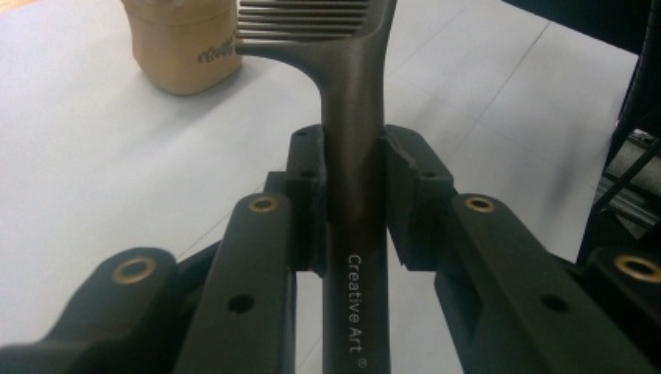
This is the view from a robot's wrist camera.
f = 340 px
Depth to the comb at x=343, y=94, please. Tell me briefly. Close to 95 millimeters.
Depth to the surface at x=307, y=117, please. Tell me briefly. Close to 277 millimeters.
Depth to the surface at x=137, y=156, please. Tell me briefly. Close to 235 millimeters.
Depth to the surface at x=452, y=59, please. Tell me briefly. Close to 352 millimeters.
Depth to the surface at x=156, y=28, please. Tell me briefly. Close to 228 millimeters.
